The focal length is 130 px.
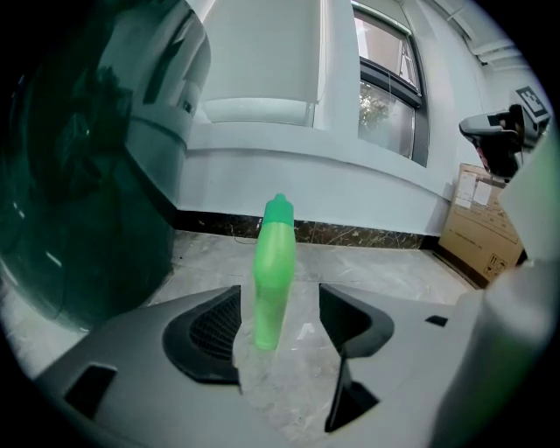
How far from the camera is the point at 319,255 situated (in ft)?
1.500

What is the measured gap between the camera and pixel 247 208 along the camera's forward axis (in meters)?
0.481

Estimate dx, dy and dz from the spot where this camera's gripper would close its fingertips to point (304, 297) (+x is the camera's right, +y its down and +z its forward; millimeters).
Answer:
(47, 127, 177)

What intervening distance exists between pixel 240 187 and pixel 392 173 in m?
0.606

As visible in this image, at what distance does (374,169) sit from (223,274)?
0.624 meters

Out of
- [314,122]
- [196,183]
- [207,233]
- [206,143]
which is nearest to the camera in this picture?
[206,143]

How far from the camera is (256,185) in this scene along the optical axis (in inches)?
17.93

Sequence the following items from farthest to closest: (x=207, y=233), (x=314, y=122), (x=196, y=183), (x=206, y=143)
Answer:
(x=314, y=122) > (x=207, y=233) > (x=196, y=183) > (x=206, y=143)

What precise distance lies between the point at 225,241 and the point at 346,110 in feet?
2.158

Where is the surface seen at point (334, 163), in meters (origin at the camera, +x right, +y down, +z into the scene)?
(0.191, -0.211, 0.426)

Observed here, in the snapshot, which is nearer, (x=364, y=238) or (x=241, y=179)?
(x=241, y=179)

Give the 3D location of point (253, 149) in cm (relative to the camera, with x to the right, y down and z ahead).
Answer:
(-9.3, -24.7, 40.5)

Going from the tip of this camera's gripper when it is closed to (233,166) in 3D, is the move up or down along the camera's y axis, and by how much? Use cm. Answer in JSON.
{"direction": "up", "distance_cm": 25.1}

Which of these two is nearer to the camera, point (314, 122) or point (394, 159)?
point (394, 159)

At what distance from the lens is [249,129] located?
37.9cm

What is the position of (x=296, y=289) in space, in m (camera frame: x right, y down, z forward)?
(0.038, 0.169, 0.311)

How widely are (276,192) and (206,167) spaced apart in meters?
0.278

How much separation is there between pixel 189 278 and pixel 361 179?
643mm

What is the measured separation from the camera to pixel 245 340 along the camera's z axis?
0.178 meters

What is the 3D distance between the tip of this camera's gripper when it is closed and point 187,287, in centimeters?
28.8

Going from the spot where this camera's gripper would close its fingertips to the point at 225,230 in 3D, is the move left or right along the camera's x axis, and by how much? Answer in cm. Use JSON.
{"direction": "left", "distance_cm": 23.1}

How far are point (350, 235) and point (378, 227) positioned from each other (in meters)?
0.144

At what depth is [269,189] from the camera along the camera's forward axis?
460 millimetres

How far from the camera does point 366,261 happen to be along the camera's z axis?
1.468 feet

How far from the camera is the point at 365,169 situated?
1.411 feet

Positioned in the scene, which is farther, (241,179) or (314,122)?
(314,122)

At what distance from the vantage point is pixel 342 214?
1.612 ft
